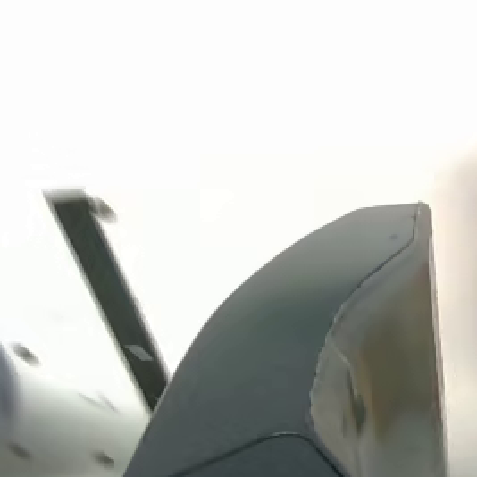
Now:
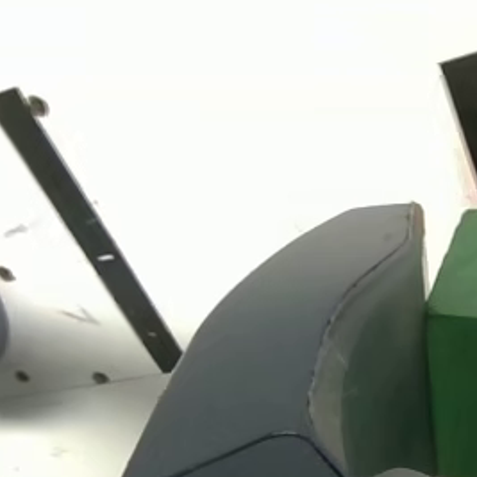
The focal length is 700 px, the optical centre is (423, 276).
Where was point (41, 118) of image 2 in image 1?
[104, 222]
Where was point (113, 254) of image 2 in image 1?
[146, 349]
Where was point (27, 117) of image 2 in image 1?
[88, 217]
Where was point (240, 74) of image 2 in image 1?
[315, 213]
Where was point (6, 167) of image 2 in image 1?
[53, 259]
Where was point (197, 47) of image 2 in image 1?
[278, 184]
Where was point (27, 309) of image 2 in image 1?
[44, 391]
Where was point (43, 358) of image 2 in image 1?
[52, 438]
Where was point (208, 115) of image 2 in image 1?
[275, 243]
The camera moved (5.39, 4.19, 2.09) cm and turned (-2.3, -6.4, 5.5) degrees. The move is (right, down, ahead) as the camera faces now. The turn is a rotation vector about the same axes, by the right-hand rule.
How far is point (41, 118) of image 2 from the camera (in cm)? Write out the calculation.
Same point in image 1: (104, 222)
Lens distortion: small
Corrected for the turn = (104, 222) rotated by (2.3, 6.4, -5.5) degrees = (189, 223)
Disparity in x = 189 − 41 = 148 px
Pixels from centre = 189 − 423 = -234 px
Depth = (focal length × move right − pixels from centre × move ahead) / disparity = (700 × 5.39 − (-234) × 2.09) / 148 = (3773 − (-489.06)) / 148 = 4262.06 / 148 = 28.8 cm
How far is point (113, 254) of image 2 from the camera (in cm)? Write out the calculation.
Same point in image 1: (146, 349)
Lens distortion: small
Corrected for the turn = (146, 349) rotated by (2.3, 6.4, -5.5) degrees = (240, 340)
Disparity in x = 240 − 113 = 127 px
Pixels from centre = 240 − 423 = -183 px
Depth = (focal length × move right − pixels from centre × move ahead) / disparity = (700 × 5.39 − (-183) × 2.09) / 127 = (3773 − (-382.47)) / 127 = 4155.47 / 127 = 32.7 cm
